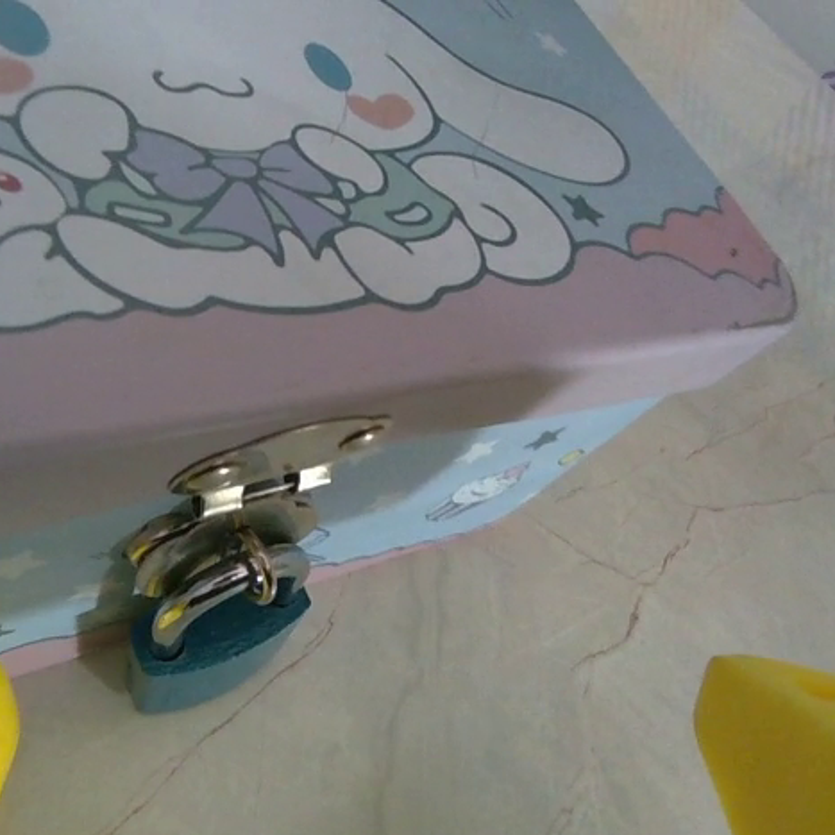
Does the silver hasp at (279, 462) lie closer than 1.8 centimetres to the tips of the claw?
no
In order to align with the small blue padlock at (217, 642), should the arm translate left or right?
left
Would you say the end effector should go up or down, in its camera view, to point directly at the pale-blue cartoon tin at (324, 358)?
up
